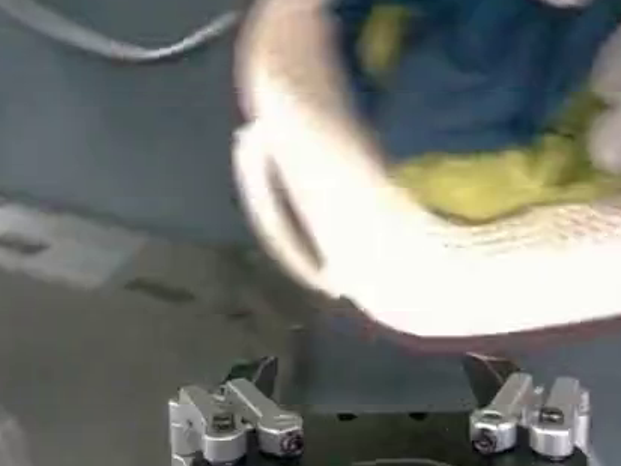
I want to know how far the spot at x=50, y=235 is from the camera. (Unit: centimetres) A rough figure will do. 62 cm
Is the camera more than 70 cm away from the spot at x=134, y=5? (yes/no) no
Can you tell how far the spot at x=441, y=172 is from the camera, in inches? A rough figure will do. 16 in
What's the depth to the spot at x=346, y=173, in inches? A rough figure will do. 15 in
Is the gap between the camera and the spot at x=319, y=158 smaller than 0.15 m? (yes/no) no
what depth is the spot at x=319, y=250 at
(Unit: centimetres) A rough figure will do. 35 cm
